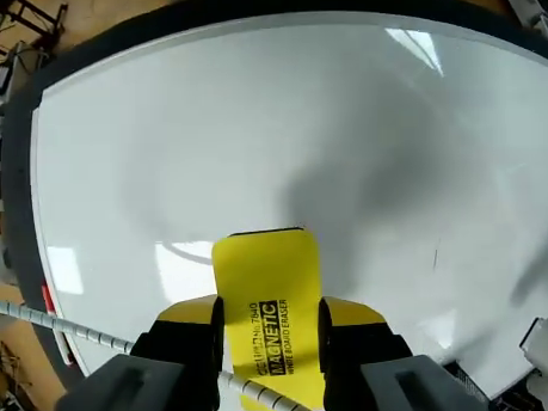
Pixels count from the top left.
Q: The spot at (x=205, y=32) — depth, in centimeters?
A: 18.9 centimeters
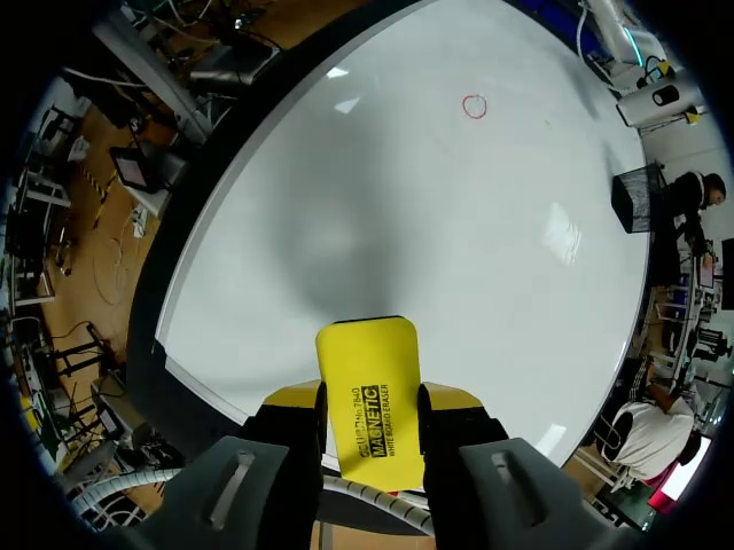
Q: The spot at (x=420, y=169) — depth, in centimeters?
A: 18.0 centimeters
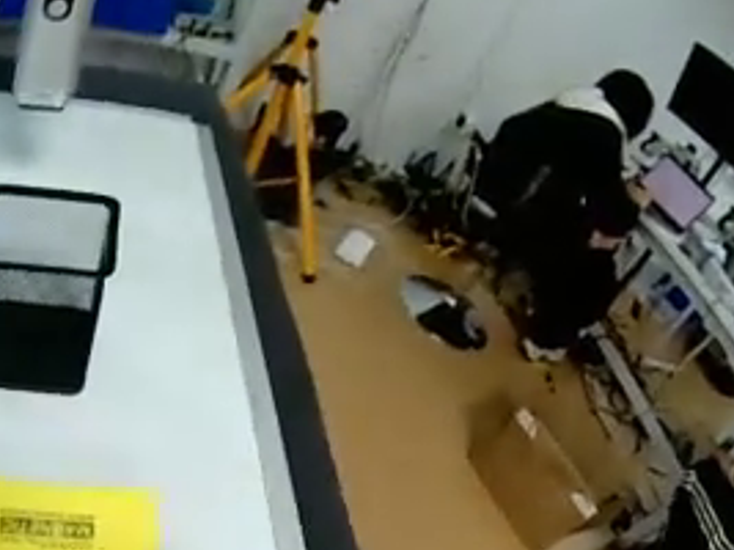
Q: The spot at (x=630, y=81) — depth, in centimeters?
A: 168.5 centimeters
